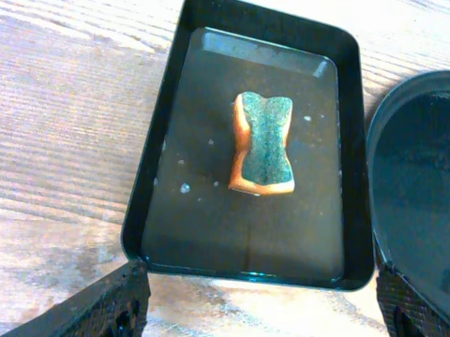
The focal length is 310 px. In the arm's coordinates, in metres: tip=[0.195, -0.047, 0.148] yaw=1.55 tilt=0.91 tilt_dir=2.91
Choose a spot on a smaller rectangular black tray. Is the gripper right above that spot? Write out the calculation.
Smaller rectangular black tray: pixel (163, 159)
Going straight down, the gripper lands at: (209, 293)
Offset right in the picture ~ -0.048 m
Offset up in the picture ~ 0.106 m
Picture right, in the arm's axes = (cos(yaw), sin(yaw)) = (cos(1.55), sin(1.55)) = (0.021, 1.000)
Picture up, in the arm's axes = (-sin(yaw), cos(yaw)) = (-1.000, 0.021)
Move = offset right * picture right + offset up * picture up = -0.048 * (0.021, 1.000) + 0.106 * (-1.000, 0.021) = (-0.107, -0.046) m
New position = tip + move = (0.195, -0.047) + (-0.107, -0.046) = (0.088, -0.093) m
Length of the move = sqrt((-0.107)**2 + (-0.046)**2) = 0.116 m
Lined up (within 0.02 m)? 0.116 >= 0.02, so no
